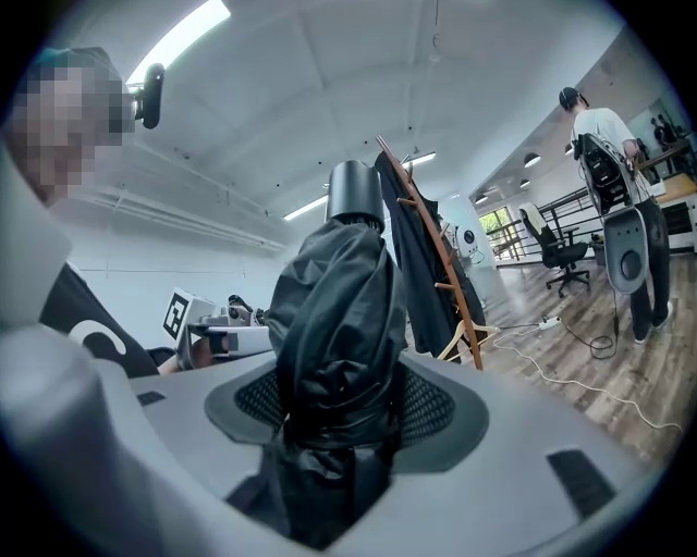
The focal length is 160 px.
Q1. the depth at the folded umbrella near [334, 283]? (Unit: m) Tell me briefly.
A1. 0.087 m.

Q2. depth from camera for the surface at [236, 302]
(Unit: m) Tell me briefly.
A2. 2.035 m from the camera.

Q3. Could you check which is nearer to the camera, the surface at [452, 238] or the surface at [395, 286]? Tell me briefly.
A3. It's the surface at [395, 286].

